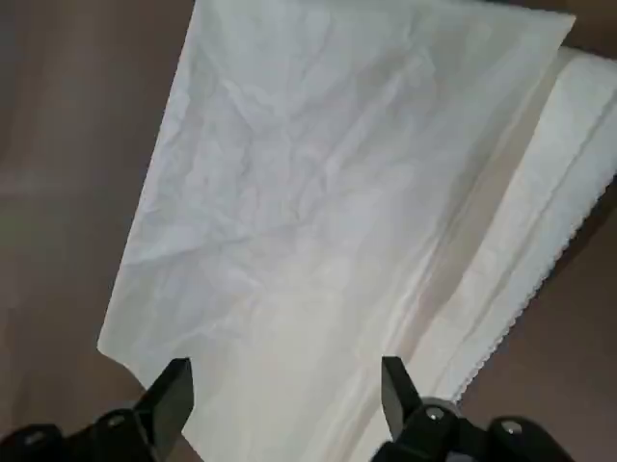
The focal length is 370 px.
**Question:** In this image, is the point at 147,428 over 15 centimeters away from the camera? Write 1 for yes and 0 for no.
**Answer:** 0

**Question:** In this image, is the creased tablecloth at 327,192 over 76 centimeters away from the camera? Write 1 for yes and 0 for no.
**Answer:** 0

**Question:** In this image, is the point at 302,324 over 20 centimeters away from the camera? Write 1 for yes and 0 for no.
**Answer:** 1

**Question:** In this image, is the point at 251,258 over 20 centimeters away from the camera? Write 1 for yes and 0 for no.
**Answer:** 1

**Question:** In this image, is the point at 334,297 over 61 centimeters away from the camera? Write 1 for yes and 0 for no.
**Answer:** 0

